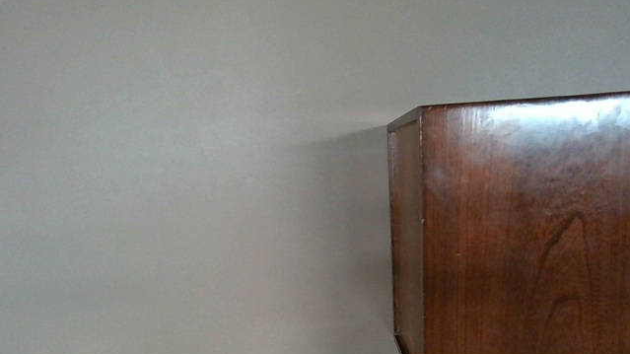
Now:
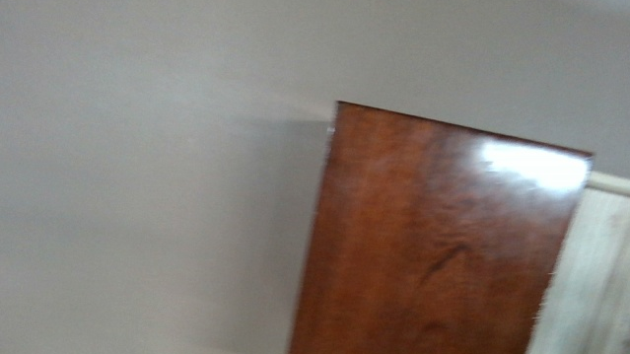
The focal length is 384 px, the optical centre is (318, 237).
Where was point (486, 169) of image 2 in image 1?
[583, 132]
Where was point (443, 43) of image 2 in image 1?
[473, 19]
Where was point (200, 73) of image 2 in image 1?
[243, 113]
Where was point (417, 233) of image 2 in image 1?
[527, 213]
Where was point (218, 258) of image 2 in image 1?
[303, 286]
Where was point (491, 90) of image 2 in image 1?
[532, 51]
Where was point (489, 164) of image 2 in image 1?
[585, 127]
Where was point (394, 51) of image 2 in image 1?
[427, 40]
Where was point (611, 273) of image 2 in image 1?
out of view
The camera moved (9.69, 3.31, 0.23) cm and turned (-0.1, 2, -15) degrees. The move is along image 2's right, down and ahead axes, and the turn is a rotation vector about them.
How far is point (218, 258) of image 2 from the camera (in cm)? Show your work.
Match in image 1: (303, 286)
Lens distortion: small
With the camera's turn undone = (303, 286) rotated by (0.1, -2, 15) degrees = (278, 278)
Disparity in x = 278 − 218 = 60 px
Pixels from centre = 278 − 318 = -40 px
Depth = (focal length × move right − pixels from centre × move ahead) ÷ disparity = (384 × 9.69 − (-40) × 0.23) ÷ 60 = (3720.96 − (-9.2)) ÷ 60 = 3730.16 ÷ 60 = 62.2 cm
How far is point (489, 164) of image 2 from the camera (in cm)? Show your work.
Match in image 1: (585, 127)
Lens distortion: small
With the camera's turn undone = (585, 127) rotated by (0.1, -2, 15) degrees = (585, 198)
Disparity in x = 585 − 489 = 96 px
Pixels from centre = 585 − 318 = 267 px
Depth = (focal length × move right − pixels from centre × move ahead) ÷ disparity = (384 × 9.69 − 267 × 0.23) ÷ 96 = (3720.96 − 61.41) ÷ 96 = 3659.55 ÷ 96 = 38.1 cm
